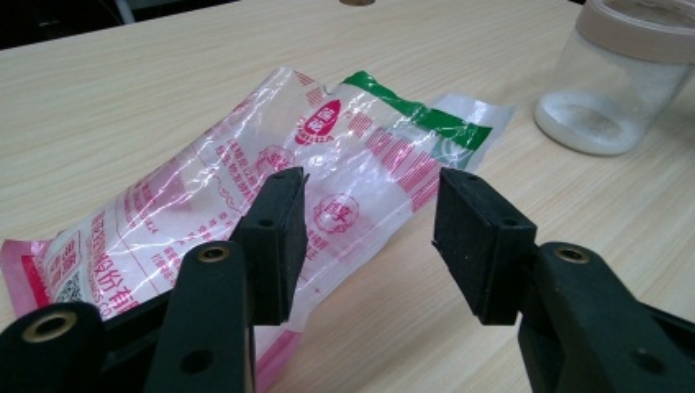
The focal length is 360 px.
point (268, 267) camera depth: 0.079 m
range to point (171, 238): 0.148 m
point (190, 169) or point (600, 33) farther away: Point (600, 33)
